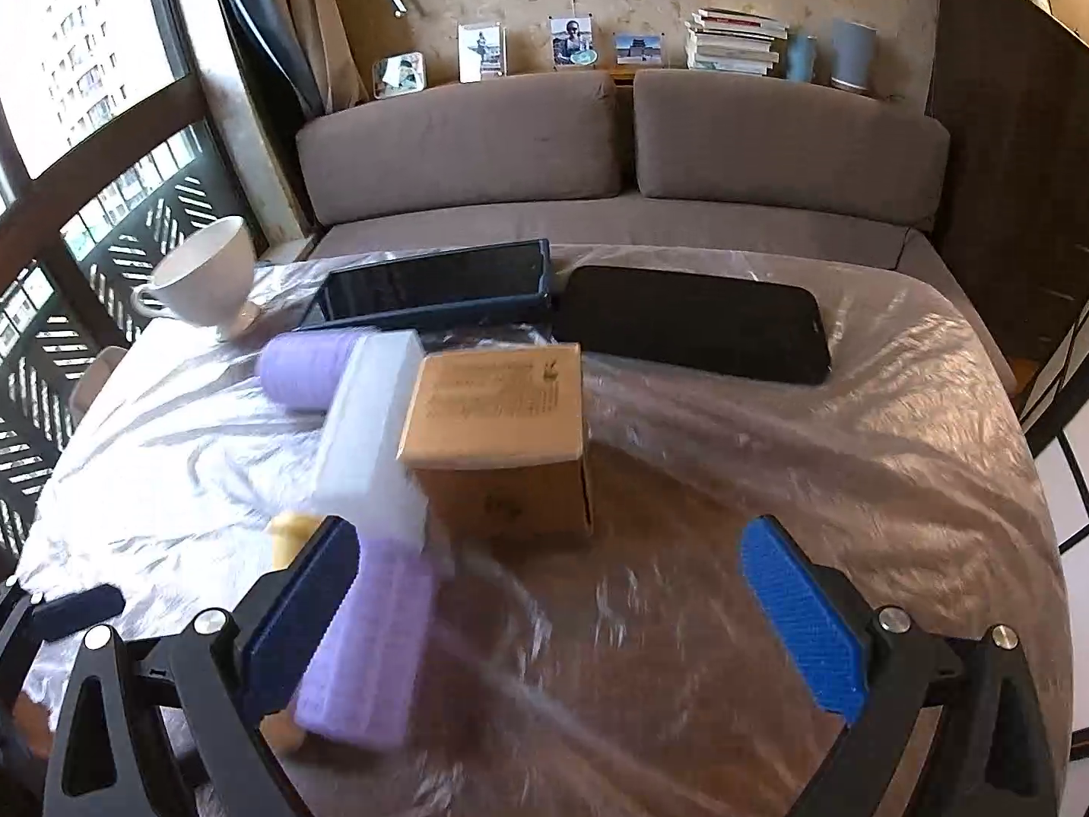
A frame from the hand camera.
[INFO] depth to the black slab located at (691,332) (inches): 9
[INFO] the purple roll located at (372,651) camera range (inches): 5
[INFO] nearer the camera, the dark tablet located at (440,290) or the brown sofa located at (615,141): dark tablet
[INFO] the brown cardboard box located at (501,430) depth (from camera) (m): 0.14
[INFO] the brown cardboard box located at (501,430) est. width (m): 0.06
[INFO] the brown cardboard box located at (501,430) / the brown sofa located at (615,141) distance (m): 1.13
